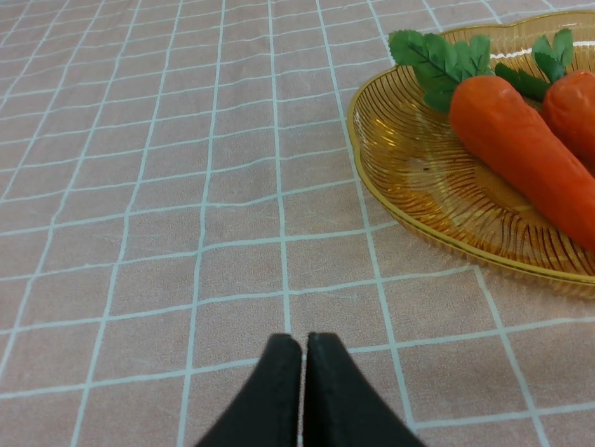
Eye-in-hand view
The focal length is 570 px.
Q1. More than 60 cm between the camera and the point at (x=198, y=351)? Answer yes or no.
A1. No

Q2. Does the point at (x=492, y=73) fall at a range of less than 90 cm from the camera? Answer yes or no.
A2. Yes

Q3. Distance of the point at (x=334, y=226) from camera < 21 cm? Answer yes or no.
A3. No

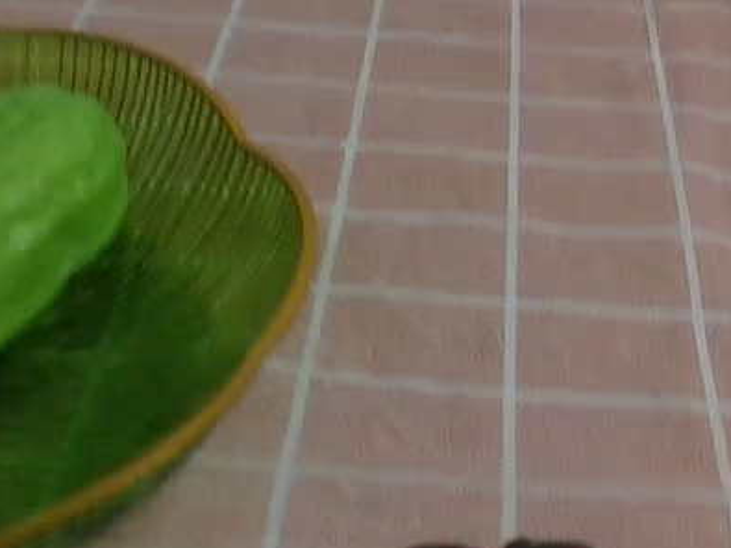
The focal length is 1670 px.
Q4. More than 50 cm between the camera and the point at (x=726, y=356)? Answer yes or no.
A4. No

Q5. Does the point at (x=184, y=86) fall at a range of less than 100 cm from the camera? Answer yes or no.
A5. Yes

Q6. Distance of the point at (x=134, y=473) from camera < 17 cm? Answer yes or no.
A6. No

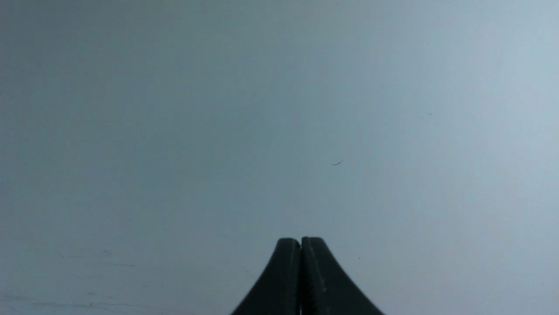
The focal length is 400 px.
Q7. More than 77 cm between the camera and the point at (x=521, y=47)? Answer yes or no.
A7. No

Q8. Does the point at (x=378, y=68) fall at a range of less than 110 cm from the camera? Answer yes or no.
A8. Yes

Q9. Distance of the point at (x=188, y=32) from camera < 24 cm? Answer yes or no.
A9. No

